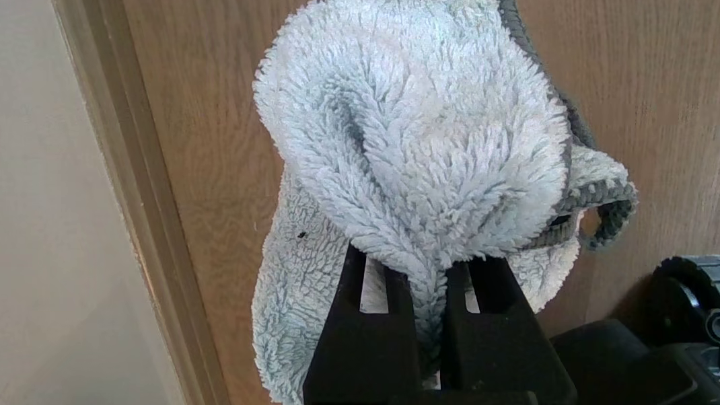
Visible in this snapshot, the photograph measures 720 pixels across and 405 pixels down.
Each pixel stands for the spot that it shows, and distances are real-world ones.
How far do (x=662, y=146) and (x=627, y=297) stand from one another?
197mm

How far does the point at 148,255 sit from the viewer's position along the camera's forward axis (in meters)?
0.469

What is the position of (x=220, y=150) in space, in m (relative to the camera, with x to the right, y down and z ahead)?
(-0.152, -0.057, 0.486)

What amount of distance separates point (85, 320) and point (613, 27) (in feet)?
1.831

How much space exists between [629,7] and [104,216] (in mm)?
533

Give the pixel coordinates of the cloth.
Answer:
[417,141]

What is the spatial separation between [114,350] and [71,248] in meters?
0.118

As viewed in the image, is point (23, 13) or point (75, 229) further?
point (75, 229)

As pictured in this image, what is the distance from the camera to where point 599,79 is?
0.435m

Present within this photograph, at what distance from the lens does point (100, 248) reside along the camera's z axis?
412mm

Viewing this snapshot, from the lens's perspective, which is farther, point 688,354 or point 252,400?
point 252,400

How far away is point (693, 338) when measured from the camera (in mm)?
419

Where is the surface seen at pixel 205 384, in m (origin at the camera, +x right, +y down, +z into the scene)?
(-0.201, 0.238, 0.579)

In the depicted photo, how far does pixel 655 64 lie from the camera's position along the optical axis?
425 millimetres

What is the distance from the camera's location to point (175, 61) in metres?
0.448

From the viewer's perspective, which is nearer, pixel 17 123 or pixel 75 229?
pixel 17 123

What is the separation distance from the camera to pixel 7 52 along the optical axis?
31.6cm

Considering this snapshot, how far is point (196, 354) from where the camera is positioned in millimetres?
556
